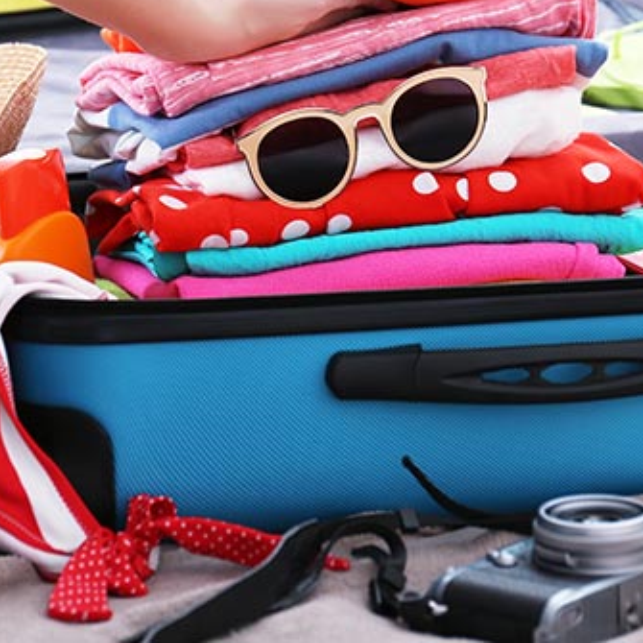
1. how far away is the turquoise folded garment located at 415,235 from the camera in this shot
I need it in metres.
Its depth is about 1.62 m.
2. From the camera, how far is the sunglasses in metres?
Its depth is about 1.61 m.
3. The pink folded garment located at 381,273 — real length in metres?
My estimate is 0.28 m.
4. From the camera's point of view, which is nearer: the stack of folded clothes or the camera lens located at 595,536?
The camera lens is nearer the lens.
